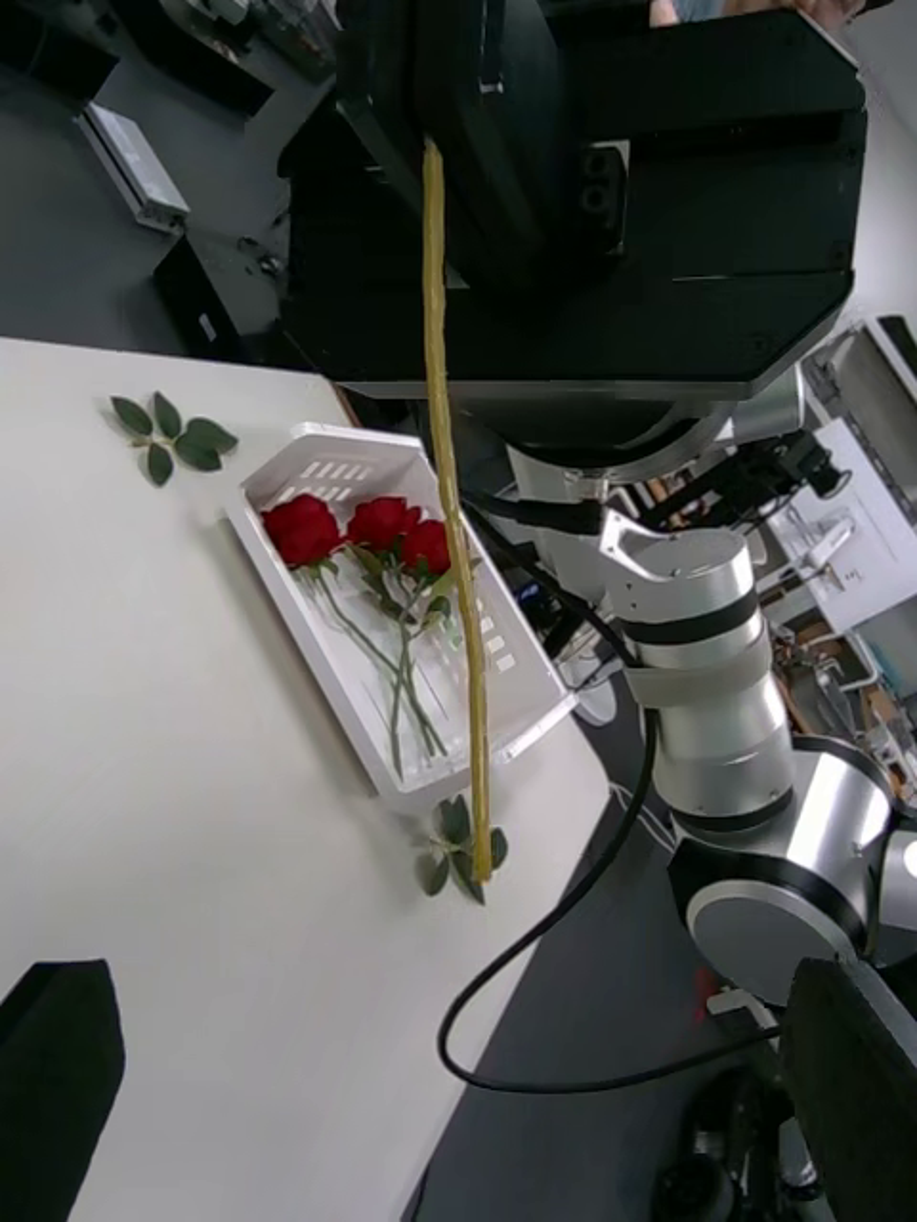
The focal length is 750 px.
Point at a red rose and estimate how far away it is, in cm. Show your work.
Pixel: (306, 527)
Opposite edges: (275, 545), (333, 516)
Apparent size = √((333 − 275)² + (545 − 516)²) = 65 px
Real size ≈ 6.2 cm
Distance from the camera = focal length × real size ÷ apparent size = 750 × 6.2 ÷ 65 = 71.5 cm
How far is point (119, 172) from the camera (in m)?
2.330
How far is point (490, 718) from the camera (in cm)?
88.4
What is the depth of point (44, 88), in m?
2.303
